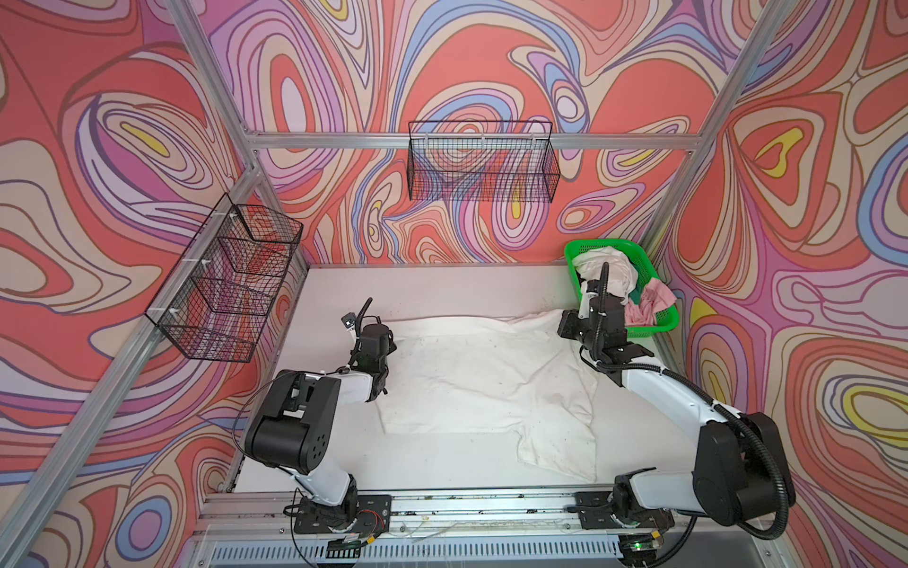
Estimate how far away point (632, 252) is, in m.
1.177
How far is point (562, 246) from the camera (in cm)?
118.9
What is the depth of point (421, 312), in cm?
111.0
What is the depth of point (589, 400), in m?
0.910
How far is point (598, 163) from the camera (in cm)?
101.4
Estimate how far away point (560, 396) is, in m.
0.921
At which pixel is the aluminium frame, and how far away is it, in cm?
(694, 143), 93.7 cm
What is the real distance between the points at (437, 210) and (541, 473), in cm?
80.4
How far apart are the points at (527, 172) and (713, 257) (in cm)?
54.9
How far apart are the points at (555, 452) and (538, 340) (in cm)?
32.2
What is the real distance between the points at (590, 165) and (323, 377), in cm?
92.6
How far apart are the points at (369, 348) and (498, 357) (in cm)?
40.2
